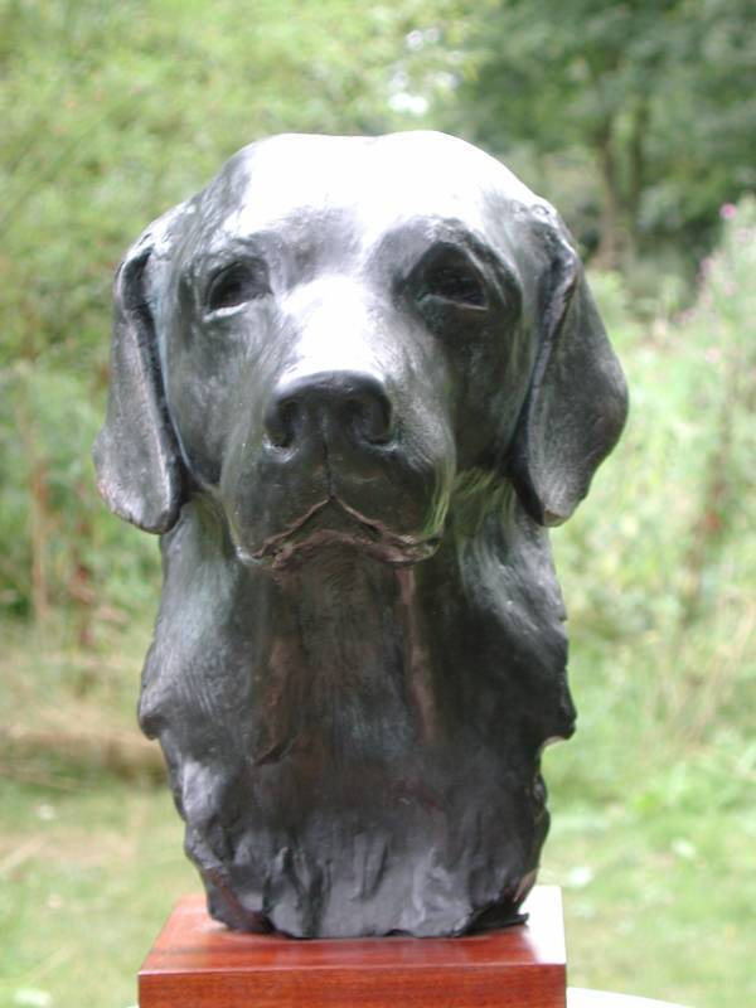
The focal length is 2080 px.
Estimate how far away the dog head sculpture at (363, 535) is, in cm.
82.5
